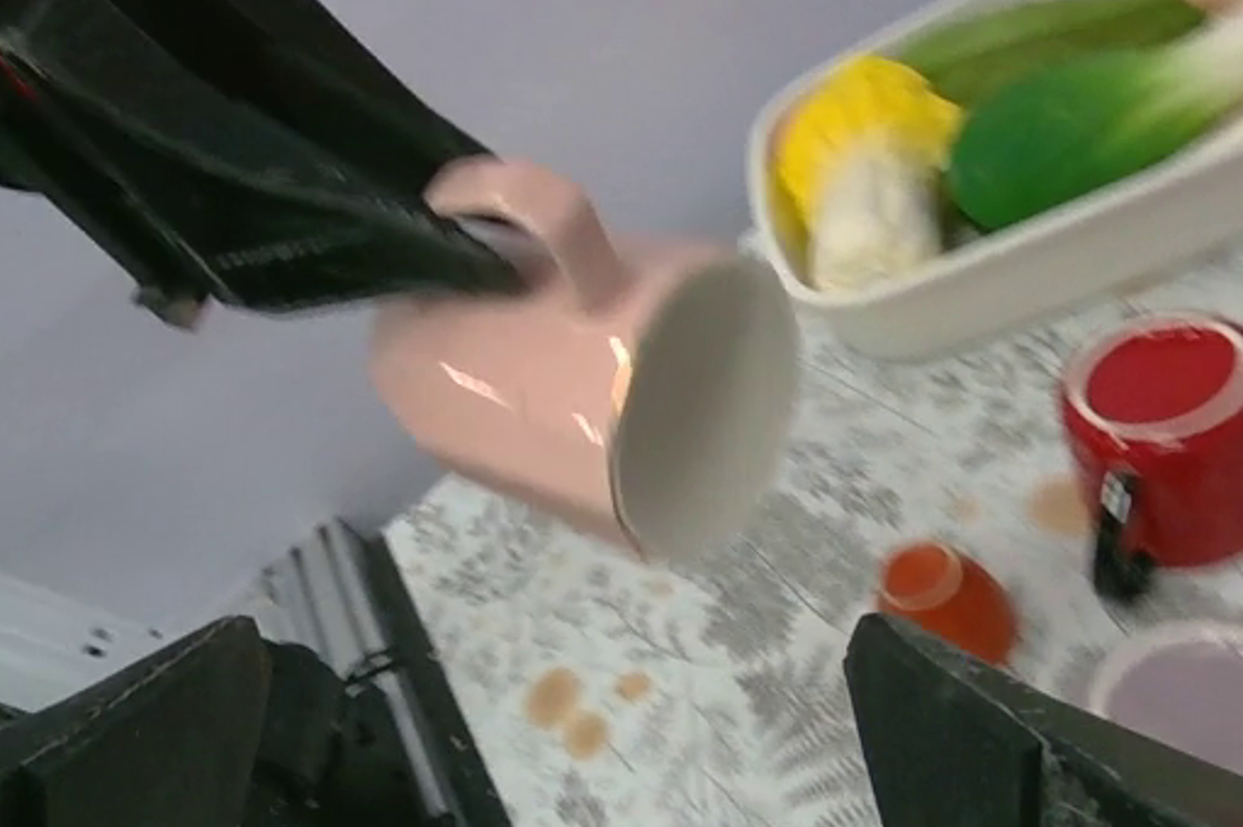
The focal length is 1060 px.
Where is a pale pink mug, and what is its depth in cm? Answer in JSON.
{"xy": [592, 395], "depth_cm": 24.7}
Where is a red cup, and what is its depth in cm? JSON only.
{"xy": [1171, 409], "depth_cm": 43.0}
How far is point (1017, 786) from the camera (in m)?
0.095
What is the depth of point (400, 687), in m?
0.703
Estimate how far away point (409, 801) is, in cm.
63.1
